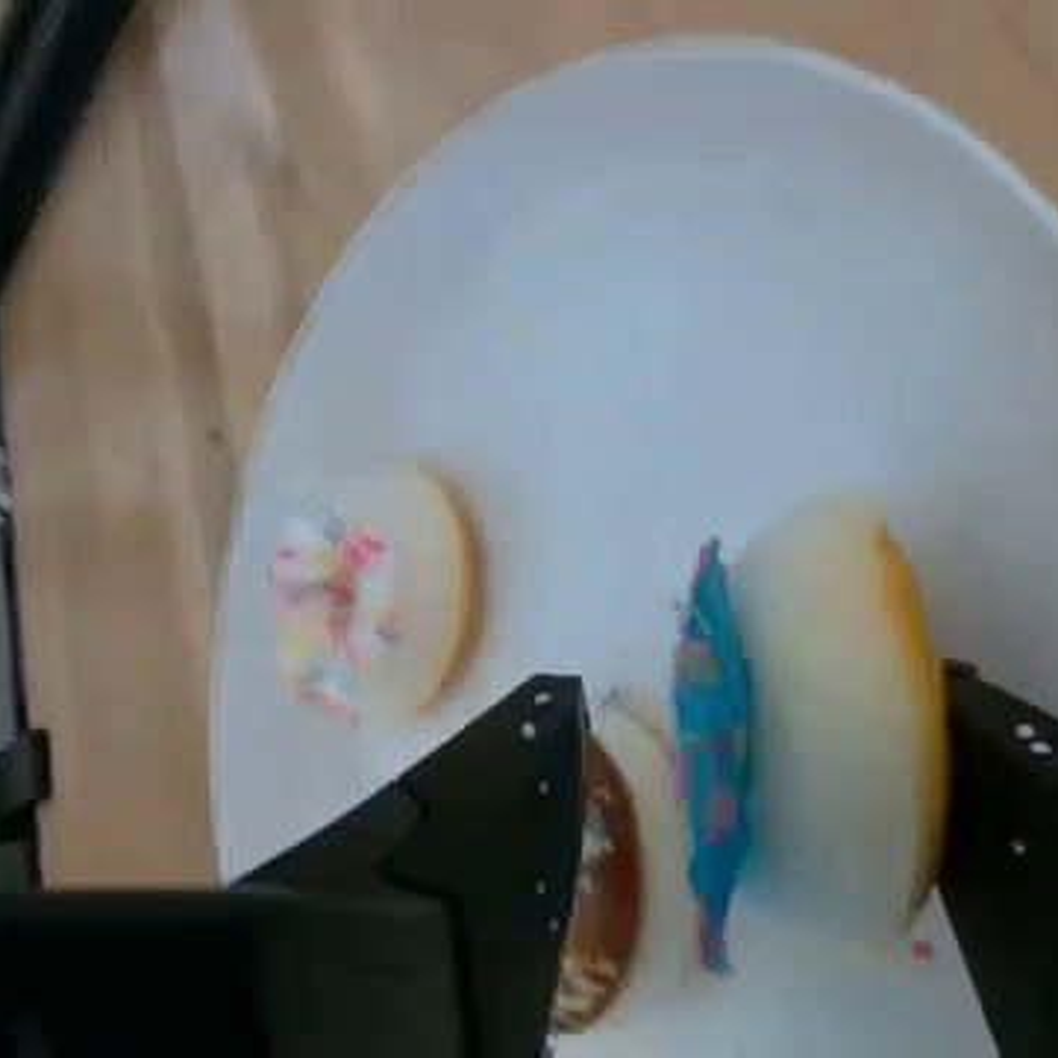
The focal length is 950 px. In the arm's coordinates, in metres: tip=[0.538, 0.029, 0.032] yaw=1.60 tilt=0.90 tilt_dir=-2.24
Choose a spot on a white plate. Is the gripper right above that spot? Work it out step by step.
White plate: at (889, 321)
Where the gripper would land: (749, 694)
Error right in the image ≈ 0.011 m
Error up in the image ≈ 0.045 m
Image right, in the arm's axes = (cos(yaw), sin(yaw)) = (cos(1.60), sin(1.60)) = (-0.029, 1.000)
Image up, in the arm's axes = (-sin(yaw), cos(yaw)) = (-1.000, -0.029)
Move = error right × image right + error up × image up = 0.011 × (-0.029, 1.000) + 0.045 × (-1.000, -0.029) = (-0.045, 0.010) m
New position = tip + move = (0.538, 0.029) + (-0.045, 0.010) = (0.493, 0.039) m
Length of the move = √((-0.045)² + 0.010²) = 0.046 m
Lined up (within 0.02 m)? 0.046 ≥ 0.02, so no
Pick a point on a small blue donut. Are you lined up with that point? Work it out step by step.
Small blue donut: at (783, 736)
Where the gripper would land: (749, 694)
Error right in the image ≈ 0.007 m
Error up in the image ≈ -0.004 m
Image right, in the arm's axes = (cos(yaw), sin(yaw)) = (cos(1.60), sin(1.60)) = (-0.029, 1.000)
Image up, in the arm's axes = (-sin(yaw), cos(yaw)) = (-1.000, -0.029)
Move = error right × image right + error up × image up = 0.007 × (-0.029, 1.000) + (-0.004) × (-1.000, -0.029) = (0.004, 0.007) m
New position = tip + move = (0.538, 0.029) + (0.004, 0.007) = (0.542, 0.036) m
Length of the move = √(0.004² + 0.007²) = 0.008 m
Lined up (within 0.02 m)? 0.008 < 0.02, so yes
